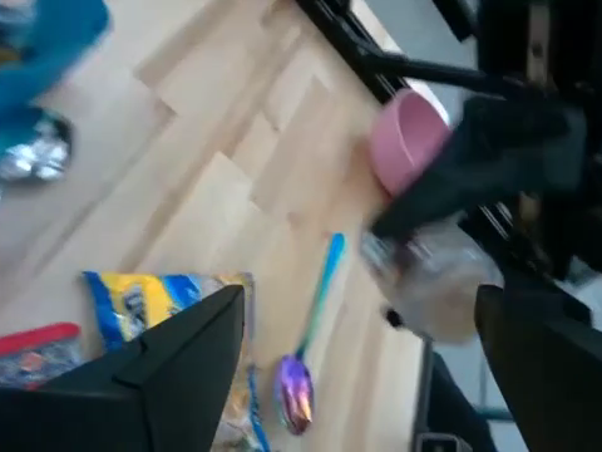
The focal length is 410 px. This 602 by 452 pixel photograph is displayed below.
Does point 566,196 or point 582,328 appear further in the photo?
point 566,196

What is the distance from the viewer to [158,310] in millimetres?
237

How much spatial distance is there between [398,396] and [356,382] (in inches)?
2.52

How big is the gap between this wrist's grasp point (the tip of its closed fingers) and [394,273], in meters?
0.041

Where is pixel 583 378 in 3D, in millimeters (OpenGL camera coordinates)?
(48, -26, -65)

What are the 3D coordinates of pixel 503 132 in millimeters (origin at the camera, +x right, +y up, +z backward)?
(83, 38, -161)

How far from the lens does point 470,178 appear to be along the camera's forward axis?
0.496ft

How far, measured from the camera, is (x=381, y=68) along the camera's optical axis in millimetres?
556

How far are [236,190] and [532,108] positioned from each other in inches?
10.00

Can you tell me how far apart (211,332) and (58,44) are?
244mm

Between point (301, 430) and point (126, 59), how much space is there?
0.310 m

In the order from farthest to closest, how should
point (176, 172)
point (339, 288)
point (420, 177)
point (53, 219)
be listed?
point (339, 288), point (176, 172), point (53, 219), point (420, 177)

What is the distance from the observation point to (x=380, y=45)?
623 millimetres

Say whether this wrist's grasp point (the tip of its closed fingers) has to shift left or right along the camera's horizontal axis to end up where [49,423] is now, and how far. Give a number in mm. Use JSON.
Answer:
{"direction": "left", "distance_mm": 43}

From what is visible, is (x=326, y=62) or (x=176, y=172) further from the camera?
(x=326, y=62)

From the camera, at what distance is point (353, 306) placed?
410 millimetres

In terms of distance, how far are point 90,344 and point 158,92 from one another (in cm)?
20.0

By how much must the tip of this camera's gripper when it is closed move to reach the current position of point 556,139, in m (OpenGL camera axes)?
(0.075, 0.051, -0.032)

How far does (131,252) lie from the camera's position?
0.914ft

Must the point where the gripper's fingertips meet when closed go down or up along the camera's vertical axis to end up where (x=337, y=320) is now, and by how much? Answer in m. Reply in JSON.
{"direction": "down", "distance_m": 0.071}

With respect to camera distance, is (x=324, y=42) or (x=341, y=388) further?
(x=324, y=42)

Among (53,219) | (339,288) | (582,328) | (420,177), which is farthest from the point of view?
(339,288)

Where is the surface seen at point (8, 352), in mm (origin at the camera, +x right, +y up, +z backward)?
(-127, -55, -182)

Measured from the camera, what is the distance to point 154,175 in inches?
12.18

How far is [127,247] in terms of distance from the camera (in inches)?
10.95

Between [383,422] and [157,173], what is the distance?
304mm

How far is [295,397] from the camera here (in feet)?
0.971
